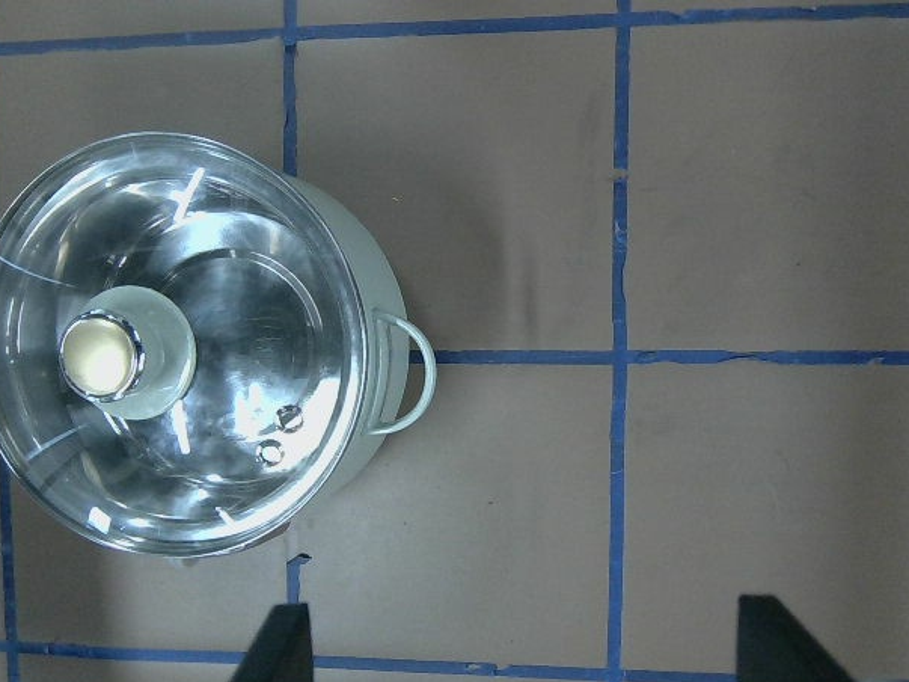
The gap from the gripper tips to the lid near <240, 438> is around 37.6 cm.
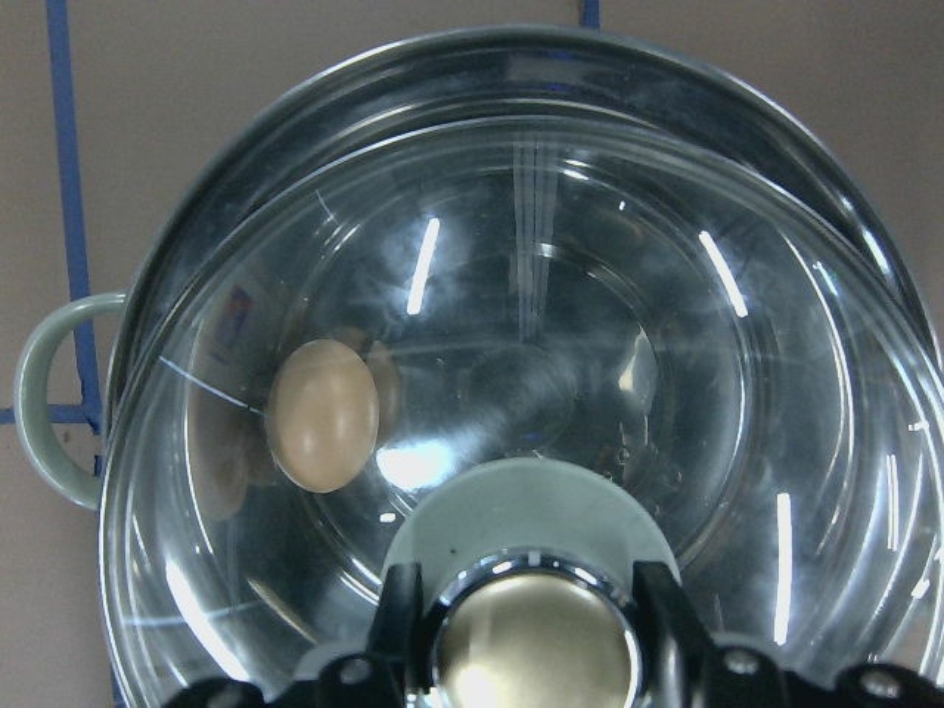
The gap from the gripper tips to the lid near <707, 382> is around 15.0 cm.
